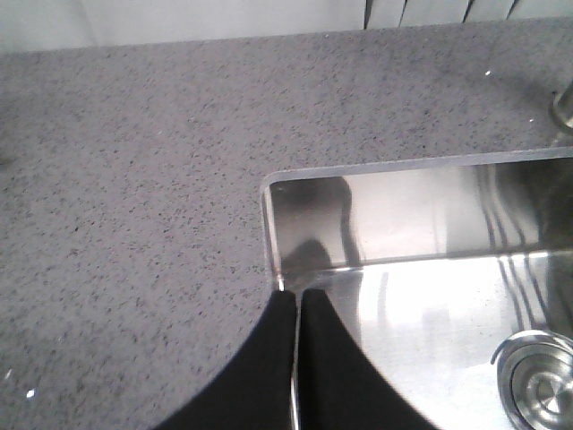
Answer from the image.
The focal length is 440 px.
At what distance from the camera does the point at (425,129) appear?
Approximately 39.7 cm.
What's the distance to the point at (568,367) from the camera position?
That's 46.3 cm.
Please report the distance between the lens and the point at (51,308).
Around 30.8 cm.
Relative to the point at (341,357), how far back does the point at (105,208) sit?
The gap is 27.0 cm.
The point at (376,140) is how far from the camera?
Close to 39.0 cm.
Tell me the distance from the viewpoint to the point at (332,83).
That's 42.6 cm.
Not the pixel distance, the real one: how far is the point at (376,140) from the point at (425,129)?
It's about 4.7 cm.
Please determine how far apart the point at (341,357) and the point at (568,367) are.
Best guess: 50.3 cm.
